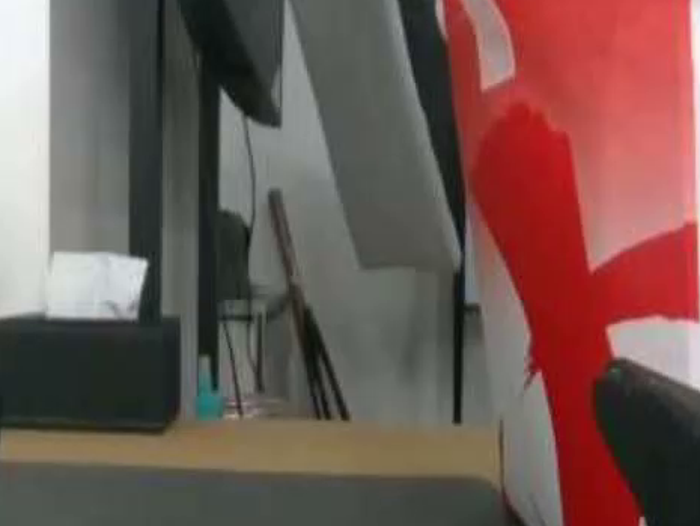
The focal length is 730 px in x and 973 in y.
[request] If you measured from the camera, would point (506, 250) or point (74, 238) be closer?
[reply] point (506, 250)
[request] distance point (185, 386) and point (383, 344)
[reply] 106.1 inches
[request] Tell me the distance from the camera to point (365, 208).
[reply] 86.6 inches
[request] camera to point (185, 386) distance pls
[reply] 49.6 inches
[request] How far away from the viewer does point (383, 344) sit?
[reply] 154.0 inches
